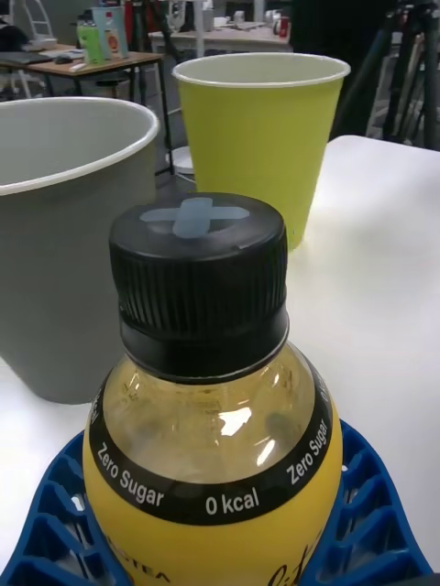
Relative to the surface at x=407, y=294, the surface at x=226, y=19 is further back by 2287 millimeters.
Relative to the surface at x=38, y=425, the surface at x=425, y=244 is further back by 202 millimeters.
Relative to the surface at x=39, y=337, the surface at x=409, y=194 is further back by 380 millimeters.
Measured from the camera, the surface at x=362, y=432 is 317 millimeters away.
